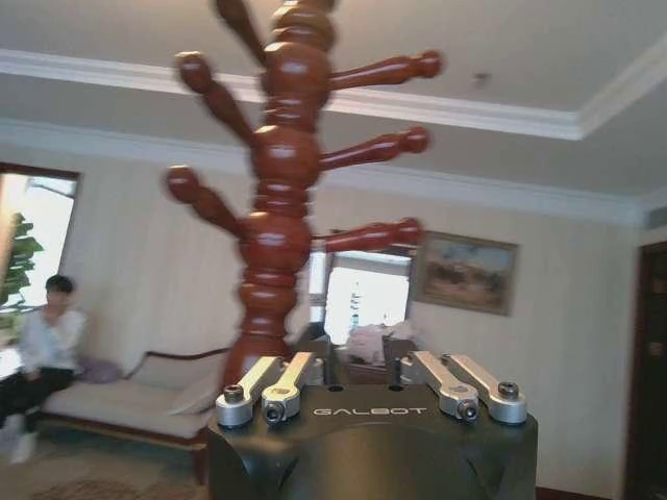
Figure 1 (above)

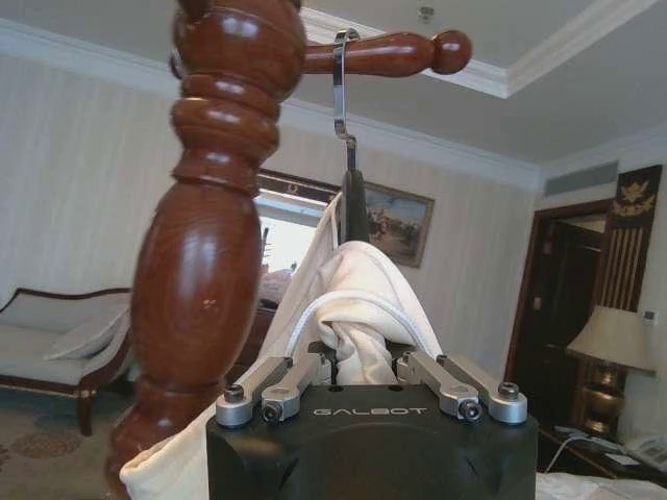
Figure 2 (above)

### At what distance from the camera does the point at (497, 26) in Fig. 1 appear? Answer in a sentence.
The point at (497, 26) in Fig. 1 sits 1.86 m from the camera.

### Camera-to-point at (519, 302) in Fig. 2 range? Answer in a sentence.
The image puts the point at (519, 302) in Fig. 2 at a depth of 3.64 m.

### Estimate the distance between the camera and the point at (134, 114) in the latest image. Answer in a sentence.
The camera is separated from the point at (134, 114) in the latest image by 3.12 m.

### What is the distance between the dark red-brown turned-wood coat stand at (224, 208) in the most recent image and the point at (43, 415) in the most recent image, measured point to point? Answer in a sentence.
In the real scene, the dark red-brown turned-wood coat stand at (224, 208) in the most recent image and the point at (43, 415) in the most recent image are separated by 2.98 m, point to point.

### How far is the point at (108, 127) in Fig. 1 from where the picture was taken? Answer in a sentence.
Along the camera's viewing axis, the point at (108, 127) in Fig. 1 is 3.55 m out.

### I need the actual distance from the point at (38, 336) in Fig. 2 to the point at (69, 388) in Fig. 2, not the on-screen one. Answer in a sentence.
The Euclidean distance from the point at (38, 336) in Fig. 2 to the point at (69, 388) in Fig. 2 measures 0.59 m.

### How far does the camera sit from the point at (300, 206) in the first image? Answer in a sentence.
Looking through the camera, the point at (300, 206) in the first image is about 0.45 m away.

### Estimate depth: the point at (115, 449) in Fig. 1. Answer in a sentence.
The camera's distance to the point at (115, 449) in Fig. 1 comes out to 2.90 m.

